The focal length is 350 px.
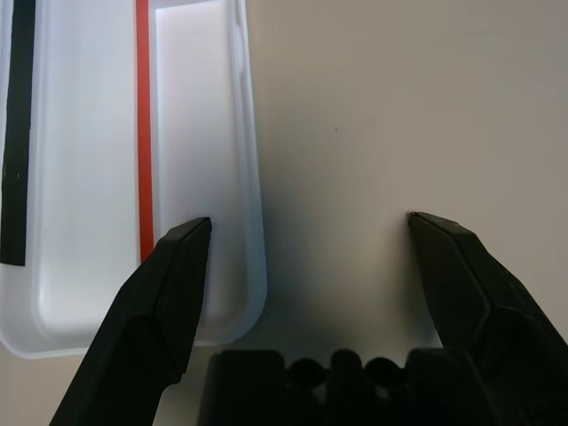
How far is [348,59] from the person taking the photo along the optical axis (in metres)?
0.128

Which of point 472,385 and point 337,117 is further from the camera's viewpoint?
point 337,117

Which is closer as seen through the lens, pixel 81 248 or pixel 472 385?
pixel 472 385

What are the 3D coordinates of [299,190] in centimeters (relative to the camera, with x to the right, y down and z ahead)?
(0.5, -0.8, 12.1)

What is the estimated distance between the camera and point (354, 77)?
127 mm

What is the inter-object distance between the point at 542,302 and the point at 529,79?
0.254 feet

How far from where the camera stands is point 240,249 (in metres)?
0.122

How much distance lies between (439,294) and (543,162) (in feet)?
0.211

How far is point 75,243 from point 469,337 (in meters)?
0.127

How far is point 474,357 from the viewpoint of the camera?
8.0 cm

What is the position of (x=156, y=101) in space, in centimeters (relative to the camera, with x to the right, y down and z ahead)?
(-4.8, -4.2, 13.1)

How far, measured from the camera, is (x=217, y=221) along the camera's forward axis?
0.407 feet

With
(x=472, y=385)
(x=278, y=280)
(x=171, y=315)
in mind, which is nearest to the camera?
(x=472, y=385)

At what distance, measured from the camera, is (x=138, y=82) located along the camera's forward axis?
0.133 meters

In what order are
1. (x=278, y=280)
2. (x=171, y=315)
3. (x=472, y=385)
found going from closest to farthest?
(x=472, y=385)
(x=171, y=315)
(x=278, y=280)

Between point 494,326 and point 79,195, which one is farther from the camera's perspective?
point 79,195

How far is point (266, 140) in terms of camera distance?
12.6cm

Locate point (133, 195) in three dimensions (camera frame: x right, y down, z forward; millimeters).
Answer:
(-54, -7, 127)

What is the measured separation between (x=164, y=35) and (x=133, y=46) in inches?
0.50

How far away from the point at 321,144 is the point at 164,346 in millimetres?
80

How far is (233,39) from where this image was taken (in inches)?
5.28

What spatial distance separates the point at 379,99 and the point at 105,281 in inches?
4.56

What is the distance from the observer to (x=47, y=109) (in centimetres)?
13.3
